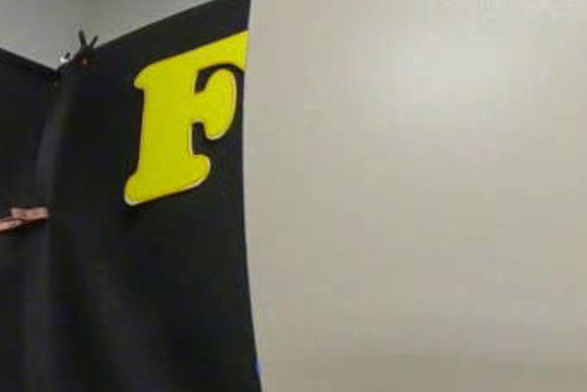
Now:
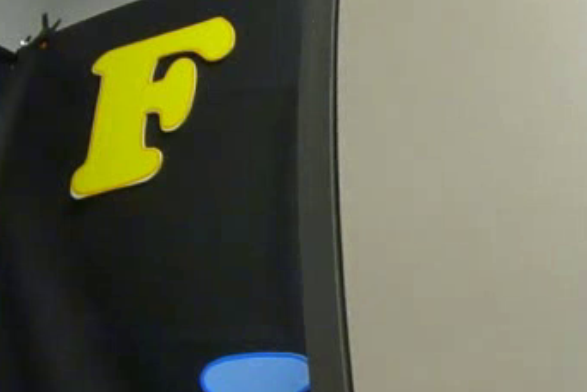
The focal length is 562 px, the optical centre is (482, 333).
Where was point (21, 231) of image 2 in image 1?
[78, 238]
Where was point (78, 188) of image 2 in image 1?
[131, 195]
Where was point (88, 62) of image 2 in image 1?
[130, 77]
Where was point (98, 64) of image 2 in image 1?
[140, 78]
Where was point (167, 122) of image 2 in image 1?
[212, 131]
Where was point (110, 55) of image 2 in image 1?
[151, 70]
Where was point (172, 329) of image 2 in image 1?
[226, 322]
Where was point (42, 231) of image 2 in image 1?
[98, 237]
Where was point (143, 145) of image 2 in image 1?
[190, 152]
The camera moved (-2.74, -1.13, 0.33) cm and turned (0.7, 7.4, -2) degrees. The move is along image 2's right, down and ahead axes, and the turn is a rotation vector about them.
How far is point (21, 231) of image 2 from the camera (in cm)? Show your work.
In image 1: (78, 238)
Lens distortion: too large to triangulate
Estimated depth ≈ 63.4 cm
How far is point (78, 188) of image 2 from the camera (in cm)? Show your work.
In image 1: (131, 195)
Lens distortion: too large to triangulate
Estimated depth ≈ 65.0 cm
